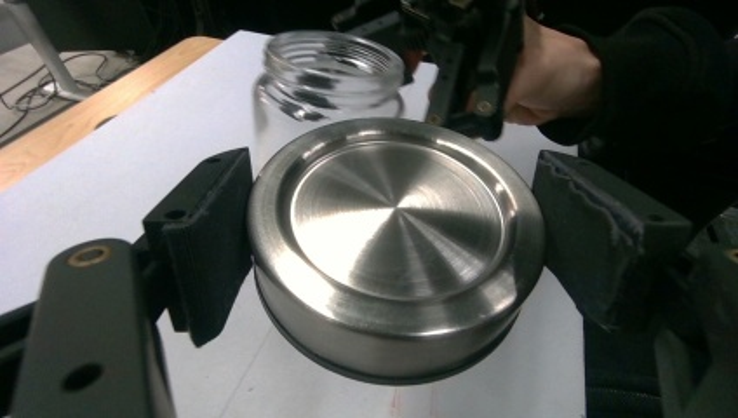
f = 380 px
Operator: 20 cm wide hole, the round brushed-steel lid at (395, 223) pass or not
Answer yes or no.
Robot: yes
